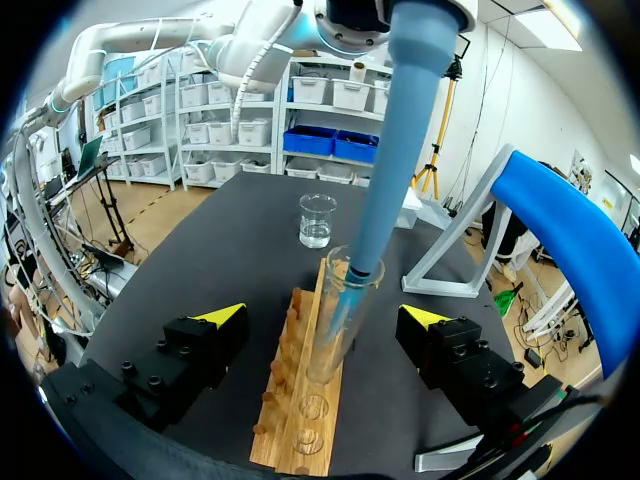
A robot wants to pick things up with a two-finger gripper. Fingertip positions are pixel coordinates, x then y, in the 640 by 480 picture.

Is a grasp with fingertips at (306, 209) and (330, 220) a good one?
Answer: No

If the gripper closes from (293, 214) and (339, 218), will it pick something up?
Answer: Yes

